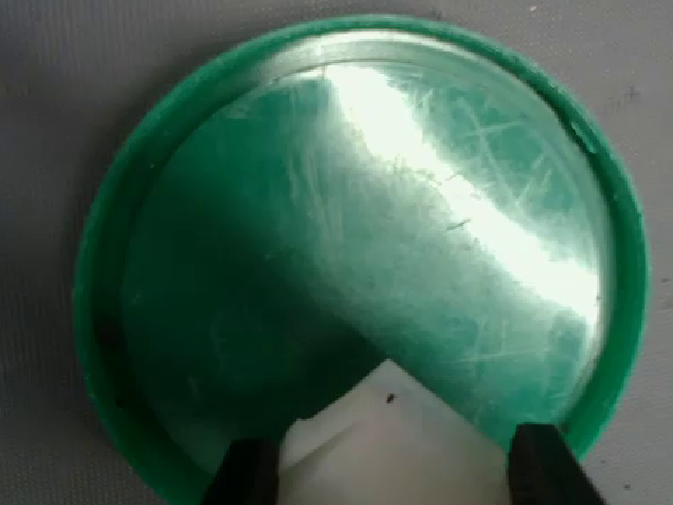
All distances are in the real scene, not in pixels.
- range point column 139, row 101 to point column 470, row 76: 1.9 in
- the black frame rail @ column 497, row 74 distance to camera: not found
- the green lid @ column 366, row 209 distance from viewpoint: 5.1 in
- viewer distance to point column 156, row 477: 5.3 in
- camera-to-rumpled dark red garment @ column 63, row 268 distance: rumpled dark red garment not visible
